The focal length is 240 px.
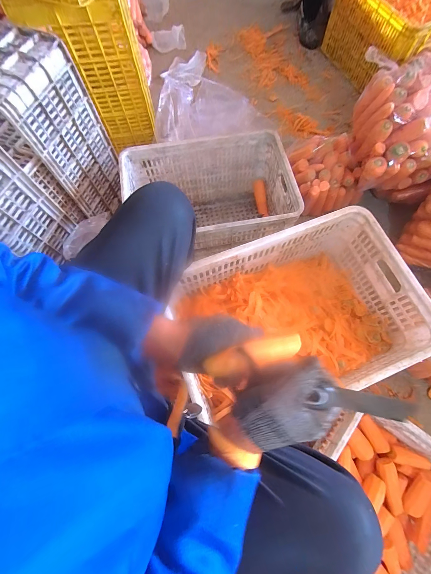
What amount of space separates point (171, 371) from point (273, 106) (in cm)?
145.7

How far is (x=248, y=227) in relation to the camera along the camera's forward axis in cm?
72.1

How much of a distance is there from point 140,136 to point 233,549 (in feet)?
4.130

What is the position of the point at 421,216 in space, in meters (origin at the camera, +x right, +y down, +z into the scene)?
(0.733, -0.244, 0.832)

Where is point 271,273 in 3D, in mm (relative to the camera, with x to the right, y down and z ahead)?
(183, -38, 768)

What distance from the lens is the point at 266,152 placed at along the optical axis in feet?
2.913

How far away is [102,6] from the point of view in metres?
0.718

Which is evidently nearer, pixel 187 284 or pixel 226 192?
pixel 187 284

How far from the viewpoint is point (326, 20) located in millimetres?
1344

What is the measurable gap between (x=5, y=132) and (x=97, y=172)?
24.0cm

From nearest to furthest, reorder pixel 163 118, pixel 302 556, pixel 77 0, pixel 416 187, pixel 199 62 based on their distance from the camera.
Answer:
1. pixel 302 556
2. pixel 77 0
3. pixel 416 187
4. pixel 163 118
5. pixel 199 62

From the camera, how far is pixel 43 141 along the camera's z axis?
0.711 m

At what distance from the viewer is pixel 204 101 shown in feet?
3.644

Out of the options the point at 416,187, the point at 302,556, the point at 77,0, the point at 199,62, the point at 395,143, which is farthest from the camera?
the point at 199,62

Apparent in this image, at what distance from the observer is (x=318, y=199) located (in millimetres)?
873

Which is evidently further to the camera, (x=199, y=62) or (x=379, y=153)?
(x=199, y=62)

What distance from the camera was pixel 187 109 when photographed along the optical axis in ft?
3.671

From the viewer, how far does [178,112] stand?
1116 millimetres

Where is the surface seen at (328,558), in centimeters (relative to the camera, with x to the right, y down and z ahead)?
(13.9, 33.1, 26.5)

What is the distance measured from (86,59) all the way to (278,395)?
1096 millimetres

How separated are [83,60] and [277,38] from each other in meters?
1.166

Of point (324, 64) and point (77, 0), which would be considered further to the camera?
point (324, 64)

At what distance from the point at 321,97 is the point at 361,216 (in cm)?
97.9
